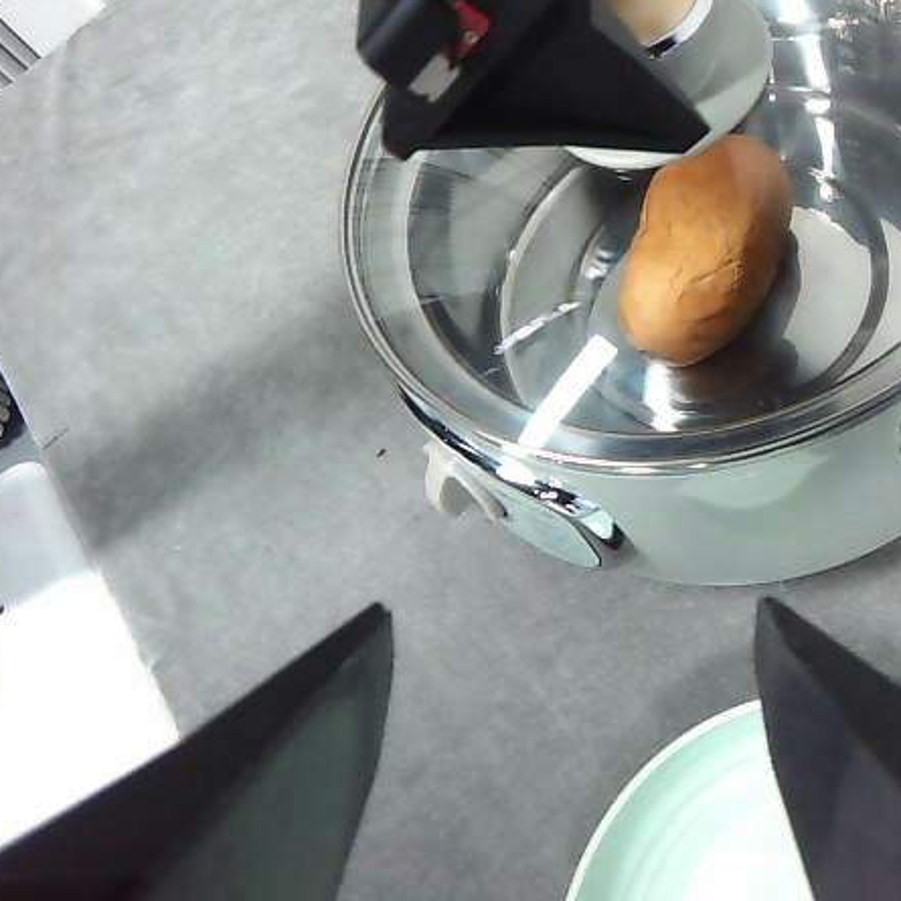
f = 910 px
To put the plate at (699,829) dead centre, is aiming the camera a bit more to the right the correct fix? Yes
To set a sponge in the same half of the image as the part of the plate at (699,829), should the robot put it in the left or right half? Right
